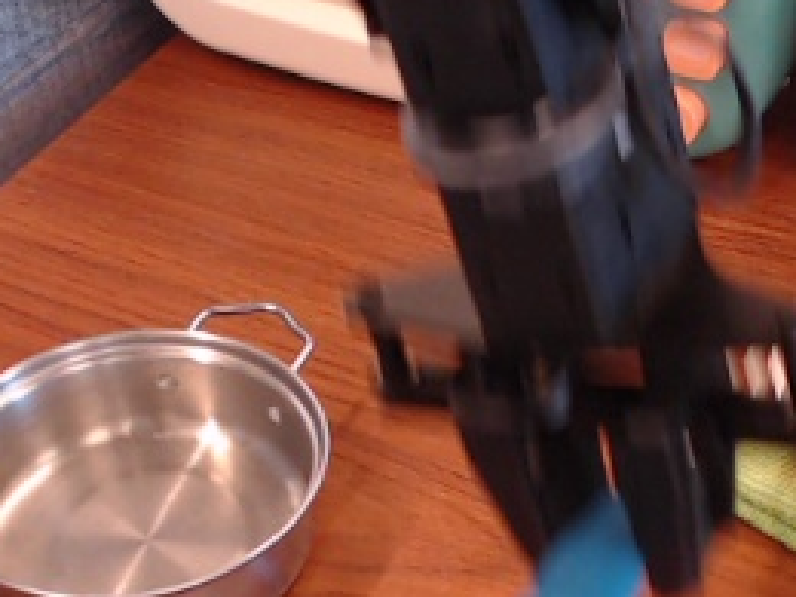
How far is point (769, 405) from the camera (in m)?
0.35
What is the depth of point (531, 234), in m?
0.33
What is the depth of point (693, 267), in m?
0.36
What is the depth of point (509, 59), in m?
0.30
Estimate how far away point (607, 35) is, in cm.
30.8
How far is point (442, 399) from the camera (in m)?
0.38
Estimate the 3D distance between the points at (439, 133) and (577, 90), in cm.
2.5
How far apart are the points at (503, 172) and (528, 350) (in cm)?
4.6
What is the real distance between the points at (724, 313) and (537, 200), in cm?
4.4
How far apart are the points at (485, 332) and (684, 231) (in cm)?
4.4
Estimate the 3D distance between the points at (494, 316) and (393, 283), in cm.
3.5
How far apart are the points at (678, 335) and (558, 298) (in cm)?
2.3
